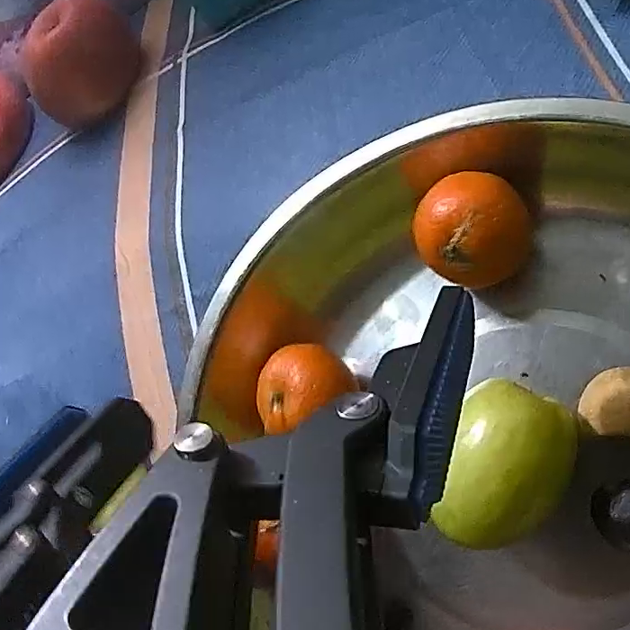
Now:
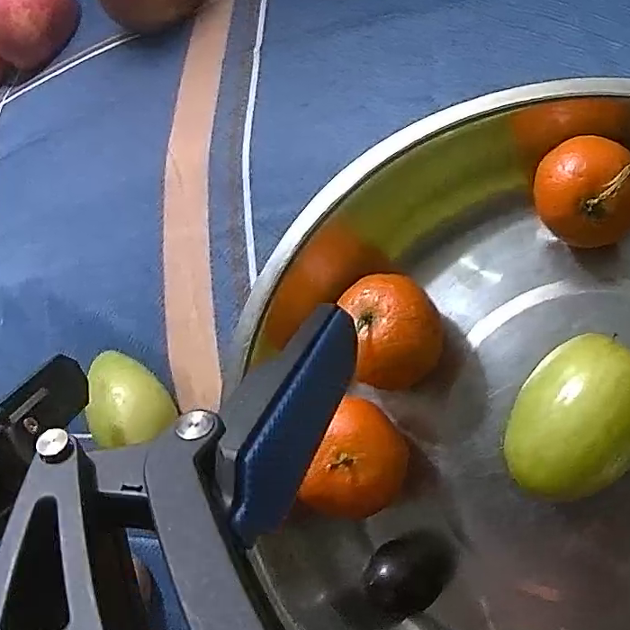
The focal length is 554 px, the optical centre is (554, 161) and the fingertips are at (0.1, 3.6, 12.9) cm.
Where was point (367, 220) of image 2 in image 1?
[285, 281]
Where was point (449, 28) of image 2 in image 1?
[350, 75]
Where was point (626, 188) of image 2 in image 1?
[484, 227]
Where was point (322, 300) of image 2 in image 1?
[252, 369]
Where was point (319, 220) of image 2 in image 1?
[231, 295]
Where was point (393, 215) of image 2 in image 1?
[311, 271]
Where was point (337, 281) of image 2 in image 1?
[264, 348]
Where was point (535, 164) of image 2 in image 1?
[415, 209]
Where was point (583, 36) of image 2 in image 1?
[479, 58]
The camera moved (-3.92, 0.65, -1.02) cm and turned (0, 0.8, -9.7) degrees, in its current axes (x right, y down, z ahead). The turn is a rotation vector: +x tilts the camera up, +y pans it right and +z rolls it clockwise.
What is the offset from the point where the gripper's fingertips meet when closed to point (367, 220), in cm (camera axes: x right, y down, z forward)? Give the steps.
Same point in image 1: (285, 281)
Lens distortion: too large to triangulate
Depth by eye ~ 17.6 cm
Right of the camera ~ -6.2 cm
Down from the camera ~ 2.0 cm
Offset = (right, down, depth) - fingertips = (-6.2, 2.0, 17.6) - (0.1, 3.6, 12.9) = (-6.3, -1.6, 4.7) cm
Between the fingers? no
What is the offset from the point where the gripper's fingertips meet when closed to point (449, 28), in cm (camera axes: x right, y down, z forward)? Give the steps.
Same point in image 1: (350, 75)
Lens distortion: too large to triangulate
Depth by eye ~ 23.8 cm
Right of the camera ~ -4.7 cm
Down from the camera ~ -5.9 cm
Offset = (right, down, depth) - fingertips = (-4.7, -5.9, 23.8) - (0.1, 3.6, 12.9) = (-4.8, -9.5, 10.9) cm
Between the fingers? no
